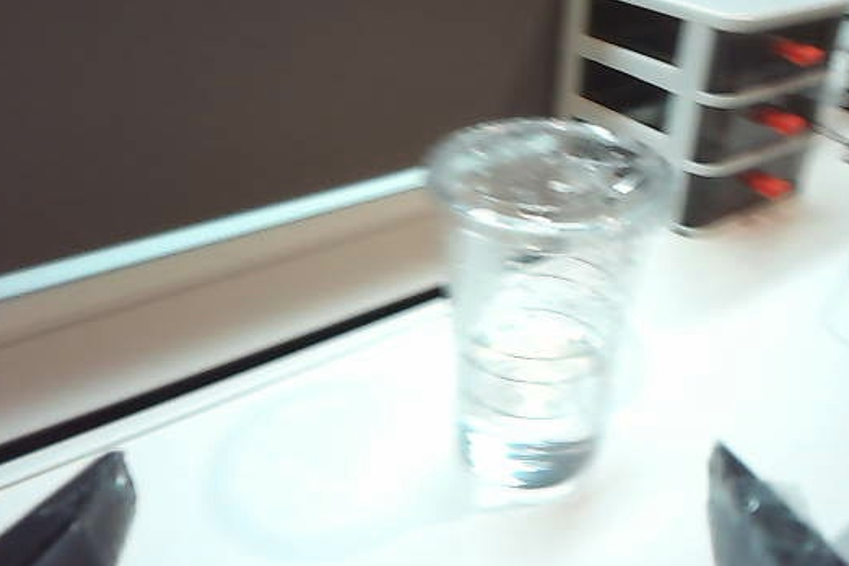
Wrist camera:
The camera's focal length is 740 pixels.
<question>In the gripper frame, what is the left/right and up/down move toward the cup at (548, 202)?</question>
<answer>Right by 2.9 cm, then down by 5.4 cm.</answer>
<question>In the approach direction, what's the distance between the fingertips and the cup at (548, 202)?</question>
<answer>Approximately 16.1 cm.</answer>
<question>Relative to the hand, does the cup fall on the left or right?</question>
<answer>Right.</answer>
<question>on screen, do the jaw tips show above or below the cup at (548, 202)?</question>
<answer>Below.</answer>
